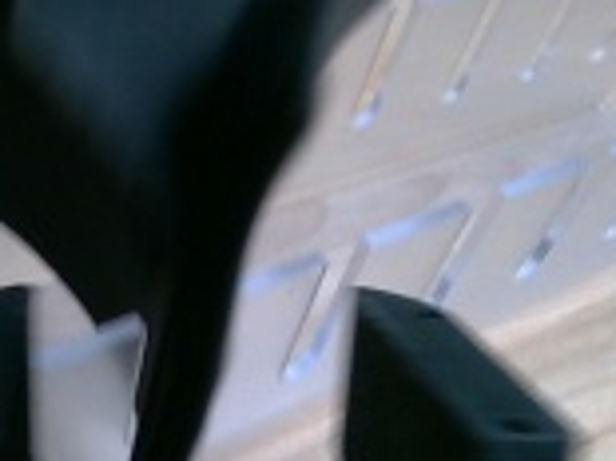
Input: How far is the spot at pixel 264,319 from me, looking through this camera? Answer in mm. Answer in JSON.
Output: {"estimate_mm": 168}
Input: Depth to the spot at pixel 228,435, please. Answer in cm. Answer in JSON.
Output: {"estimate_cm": 20}
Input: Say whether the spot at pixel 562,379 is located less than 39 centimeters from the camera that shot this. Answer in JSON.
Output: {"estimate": true}
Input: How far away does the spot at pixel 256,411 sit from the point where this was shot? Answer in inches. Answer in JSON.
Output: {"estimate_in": 8}
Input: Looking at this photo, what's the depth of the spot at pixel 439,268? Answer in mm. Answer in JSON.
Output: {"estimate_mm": 202}
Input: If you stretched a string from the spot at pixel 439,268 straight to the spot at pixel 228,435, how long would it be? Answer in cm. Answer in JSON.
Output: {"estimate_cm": 6}
